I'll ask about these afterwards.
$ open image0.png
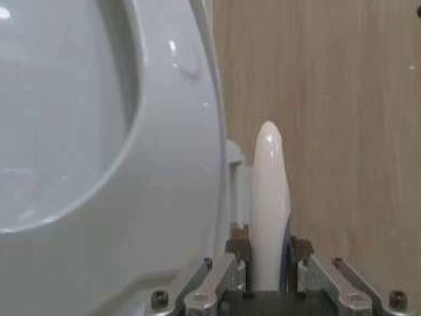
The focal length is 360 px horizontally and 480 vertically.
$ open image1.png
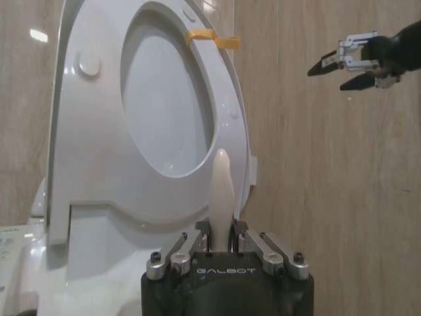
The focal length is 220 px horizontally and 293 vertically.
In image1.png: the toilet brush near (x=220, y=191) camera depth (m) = 0.174
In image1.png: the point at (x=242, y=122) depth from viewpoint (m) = 0.504
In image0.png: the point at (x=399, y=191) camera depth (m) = 0.504
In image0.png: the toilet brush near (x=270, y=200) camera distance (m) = 0.176
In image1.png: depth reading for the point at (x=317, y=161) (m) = 0.669
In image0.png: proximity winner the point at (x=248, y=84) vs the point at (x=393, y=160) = point at (x=393, y=160)
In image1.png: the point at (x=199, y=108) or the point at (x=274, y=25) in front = point at (x=199, y=108)
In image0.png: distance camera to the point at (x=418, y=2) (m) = 0.497
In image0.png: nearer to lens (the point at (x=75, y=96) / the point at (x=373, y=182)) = point at (x=75, y=96)
